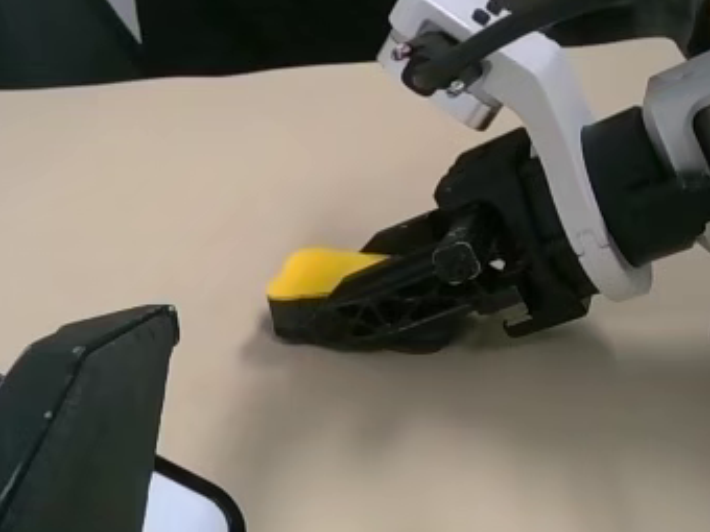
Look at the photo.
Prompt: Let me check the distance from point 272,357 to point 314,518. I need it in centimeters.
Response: 8.2cm

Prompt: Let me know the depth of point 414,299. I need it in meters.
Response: 0.288m

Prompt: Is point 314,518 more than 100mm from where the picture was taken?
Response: yes

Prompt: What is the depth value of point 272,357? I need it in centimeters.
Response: 31.7cm

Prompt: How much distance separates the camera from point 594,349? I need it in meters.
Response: 0.294m

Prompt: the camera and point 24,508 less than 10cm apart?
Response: yes

